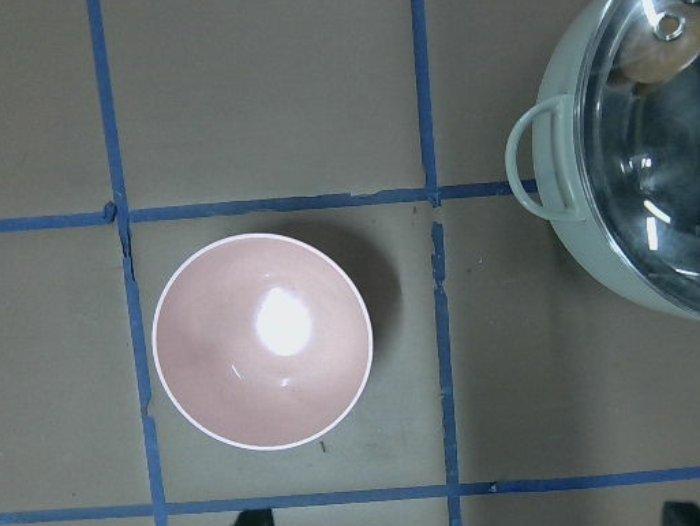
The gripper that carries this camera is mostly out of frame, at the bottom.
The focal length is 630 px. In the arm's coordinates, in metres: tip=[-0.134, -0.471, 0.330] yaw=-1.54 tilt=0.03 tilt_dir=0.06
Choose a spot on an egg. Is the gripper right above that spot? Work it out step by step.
Egg: at (646, 51)
Going straight down, the gripper lands at: (434, 335)
Offset right in the picture: about 0.135 m
Offset up in the picture: about 0.188 m
Picture right, in the arm's axes = (cos(yaw), sin(yaw)) = (cos(-1.54), sin(-1.54)) = (0.031, -1.000)
Picture up, in the arm's axes = (-sin(yaw), cos(yaw)) = (1.000, 0.031)
Move = offset right * picture right + offset up * picture up = 0.135 * (0.031, -1.000) + 0.188 * (1.000, 0.031) = (0.192, -0.129) m
Target = tip + move = (-0.134, -0.471) + (0.192, -0.129) = (0.058, -0.600) m
Length of the move = sqrt(0.192^2 + (-0.129)^2) = 0.231 m
Lined up (within 0.02 m)? 0.231 >= 0.02, so no
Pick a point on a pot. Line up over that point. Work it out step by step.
Pot: at (616, 258)
Going straight down, the gripper lands at: (434, 335)
Offset right in the picture: about 0.103 m
Offset up in the picture: about 0.060 m
Picture right, in the arm's axes = (cos(yaw), sin(yaw)) = (cos(-1.54), sin(-1.54)) = (0.031, -1.000)
Picture up, in the arm's axes = (-sin(yaw), cos(yaw)) = (1.000, 0.031)
Move = offset right * picture right + offset up * picture up = 0.103 * (0.031, -1.000) + 0.060 * (1.000, 0.031) = (0.063, -0.101) m
Target = tip + move = (-0.134, -0.471) + (0.063, -0.101) = (-0.071, -0.572) m
Length of the move = sqrt(0.063^2 + (-0.101)^2) = 0.119 m
Already lined up (within 0.02 m)? 0.119 >= 0.02, so no
